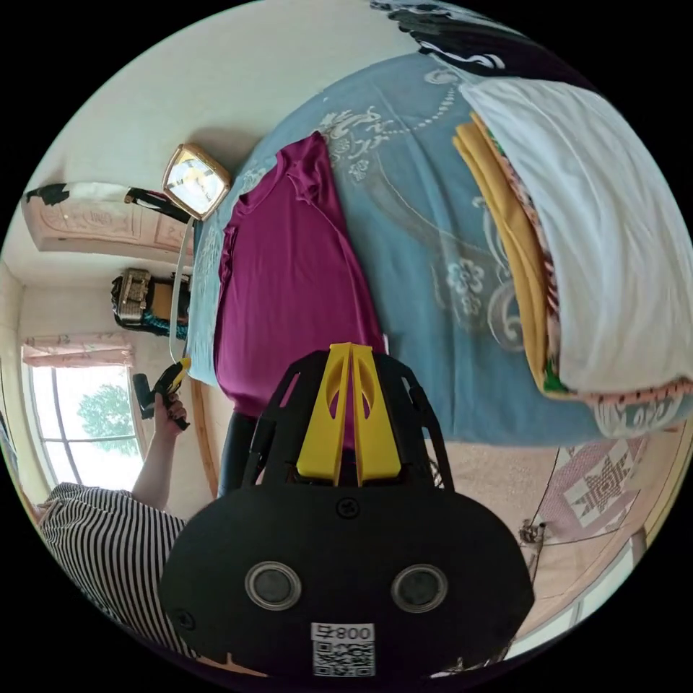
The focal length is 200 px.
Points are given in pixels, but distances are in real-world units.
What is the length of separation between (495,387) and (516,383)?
1.13 inches

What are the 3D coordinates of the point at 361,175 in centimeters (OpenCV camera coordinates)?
(2.4, -39.7, 35.1)

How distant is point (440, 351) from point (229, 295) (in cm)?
78.8

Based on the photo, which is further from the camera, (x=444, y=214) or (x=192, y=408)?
(x=192, y=408)

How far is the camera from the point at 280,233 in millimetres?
516

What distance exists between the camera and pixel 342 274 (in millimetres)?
372

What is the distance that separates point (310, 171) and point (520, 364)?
65.9cm

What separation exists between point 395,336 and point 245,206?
87.8 cm

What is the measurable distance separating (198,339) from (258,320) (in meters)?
0.773

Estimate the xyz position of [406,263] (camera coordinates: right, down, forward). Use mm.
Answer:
(91, -144, 301)

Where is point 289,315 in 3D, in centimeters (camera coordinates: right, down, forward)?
(-14.7, -8.9, 47.0)

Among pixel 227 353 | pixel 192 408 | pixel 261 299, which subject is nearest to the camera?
pixel 261 299

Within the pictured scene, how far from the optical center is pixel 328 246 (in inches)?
15.64

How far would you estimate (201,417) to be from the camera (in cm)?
334.0

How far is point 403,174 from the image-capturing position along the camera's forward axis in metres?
0.295

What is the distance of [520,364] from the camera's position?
0.667ft

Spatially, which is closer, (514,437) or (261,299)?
(514,437)

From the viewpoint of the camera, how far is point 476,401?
235mm

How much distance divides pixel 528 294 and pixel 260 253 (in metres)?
0.694

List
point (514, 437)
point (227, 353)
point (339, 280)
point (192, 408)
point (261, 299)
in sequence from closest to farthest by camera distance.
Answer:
point (514, 437) → point (339, 280) → point (261, 299) → point (227, 353) → point (192, 408)

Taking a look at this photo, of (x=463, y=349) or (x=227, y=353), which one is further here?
(x=227, y=353)

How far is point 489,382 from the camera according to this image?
0.741 feet

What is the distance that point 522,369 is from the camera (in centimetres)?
20.0
